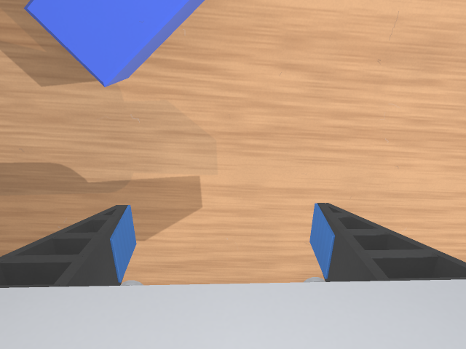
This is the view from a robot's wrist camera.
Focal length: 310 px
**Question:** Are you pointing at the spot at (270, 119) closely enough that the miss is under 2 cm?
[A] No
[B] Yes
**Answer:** A

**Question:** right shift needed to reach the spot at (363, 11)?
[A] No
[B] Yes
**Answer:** B

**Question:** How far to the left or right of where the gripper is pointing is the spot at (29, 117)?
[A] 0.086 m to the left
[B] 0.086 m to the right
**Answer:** A

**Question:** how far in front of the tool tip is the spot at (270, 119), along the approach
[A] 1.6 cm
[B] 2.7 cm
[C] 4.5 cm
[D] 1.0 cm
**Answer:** C

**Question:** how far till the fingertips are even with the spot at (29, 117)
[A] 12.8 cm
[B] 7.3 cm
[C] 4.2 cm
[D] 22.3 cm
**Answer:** C

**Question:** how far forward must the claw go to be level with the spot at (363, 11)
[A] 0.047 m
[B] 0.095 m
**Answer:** A

